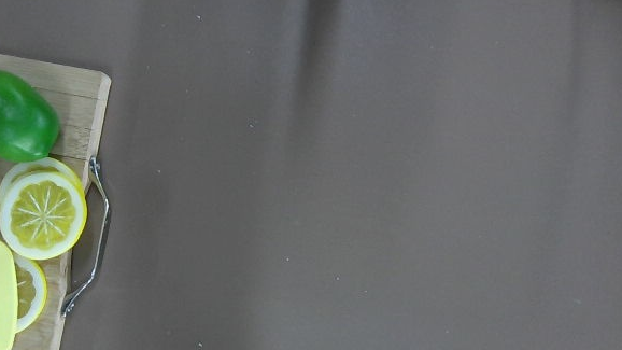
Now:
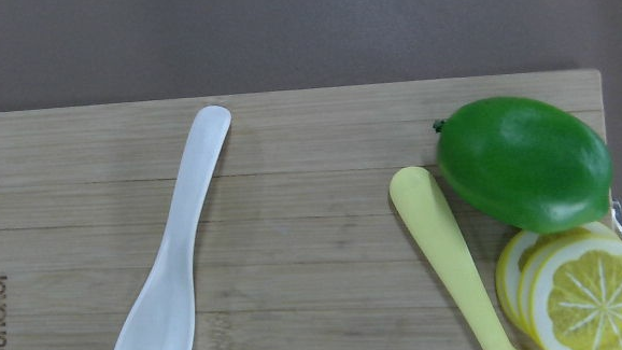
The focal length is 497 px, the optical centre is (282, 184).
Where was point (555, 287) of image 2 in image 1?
[21, 198]
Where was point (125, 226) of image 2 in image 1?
out of view
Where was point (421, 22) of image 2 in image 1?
[18, 15]
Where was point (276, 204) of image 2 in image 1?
out of view
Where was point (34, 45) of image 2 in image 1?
out of view
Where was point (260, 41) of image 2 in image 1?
out of view
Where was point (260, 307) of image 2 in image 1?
out of view
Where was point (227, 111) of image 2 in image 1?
out of view
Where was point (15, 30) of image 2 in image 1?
out of view
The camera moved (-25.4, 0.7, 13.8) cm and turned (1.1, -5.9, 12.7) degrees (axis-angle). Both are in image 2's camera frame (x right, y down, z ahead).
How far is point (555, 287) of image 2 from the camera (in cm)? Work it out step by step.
Same point in image 1: (21, 198)
Lens distortion: small
With the camera's turn undone = (21, 198) rotated by (-1.1, 5.9, -12.7) degrees = (92, 256)
Shift in x = 92 - 555 = -463 px
Pixels from centre = 92 - 282 = -190 px
Depth = (focal length * move right - pixels from centre * move ahead) / shift = (497 * (-25.4) - (-190) * 13.8) / (-463) = (-12623.8 - (-2622)) / (-463) = -10001.8 / (-463) = 21.6 cm
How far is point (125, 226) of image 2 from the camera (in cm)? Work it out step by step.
Same point in image 1: out of view, so can't triangulate
Depth ≈ 25.4 cm
